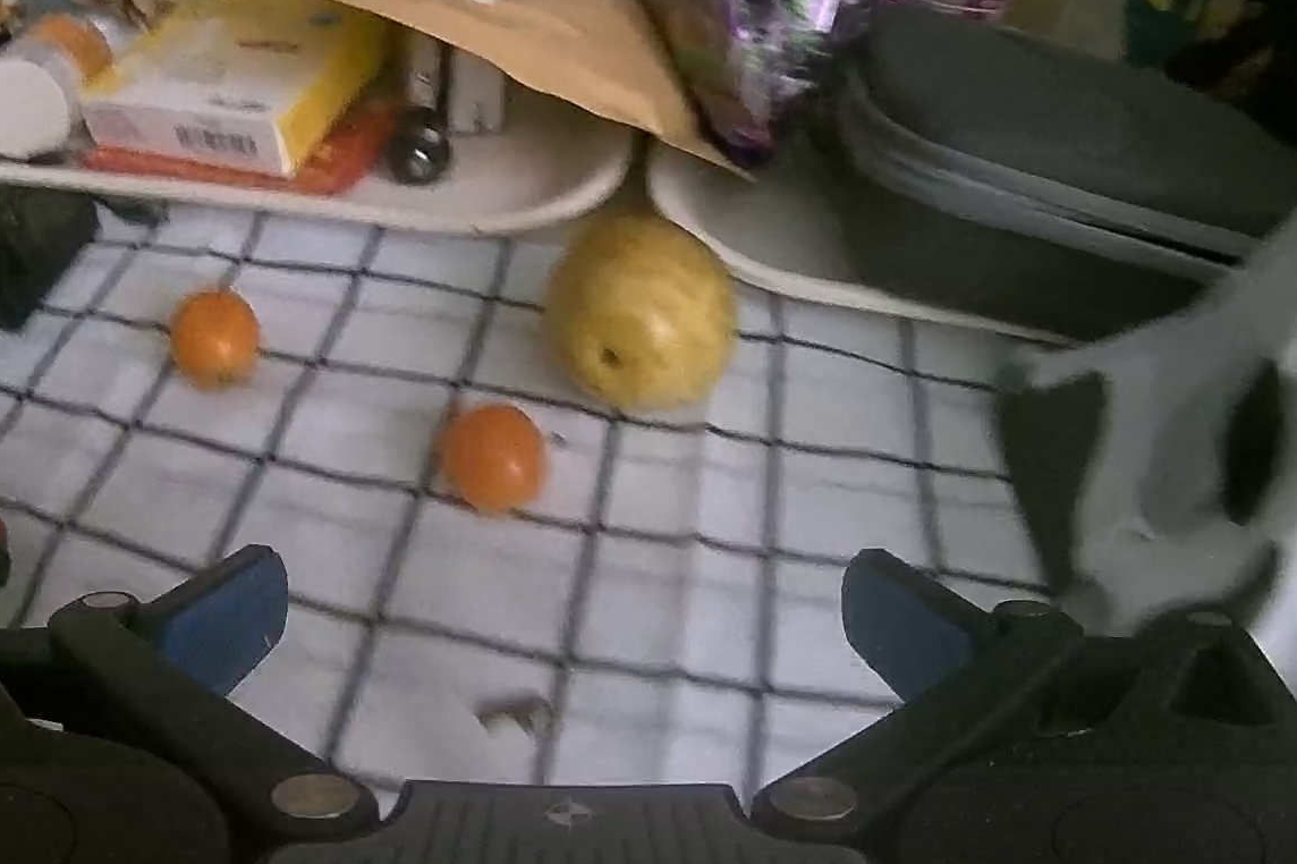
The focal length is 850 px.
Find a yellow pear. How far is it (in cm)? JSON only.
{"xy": [637, 294], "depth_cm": 21.5}
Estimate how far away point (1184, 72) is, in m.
0.321
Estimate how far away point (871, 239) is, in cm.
25.7
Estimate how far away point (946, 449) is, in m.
0.240
